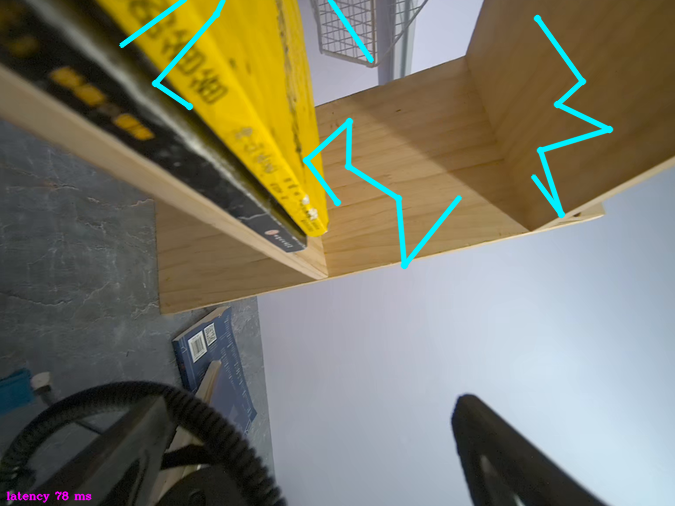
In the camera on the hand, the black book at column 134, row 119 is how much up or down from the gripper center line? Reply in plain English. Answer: To line the gripper up with the black book at column 134, row 119 in its own frame, it must move 83 millimetres up.
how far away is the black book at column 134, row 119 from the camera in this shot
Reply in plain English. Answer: The camera sees the black book at column 134, row 119 at a depth of 54 millimetres.
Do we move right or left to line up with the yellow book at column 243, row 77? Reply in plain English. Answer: Compared with the jaws, the yellow book at column 243, row 77 is off to the left.
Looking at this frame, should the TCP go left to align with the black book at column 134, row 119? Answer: Yes.
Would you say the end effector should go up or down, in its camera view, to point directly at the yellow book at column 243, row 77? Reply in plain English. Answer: To face the yellow book at column 243, row 77 head-on, the arm should shift in its camera frame up.
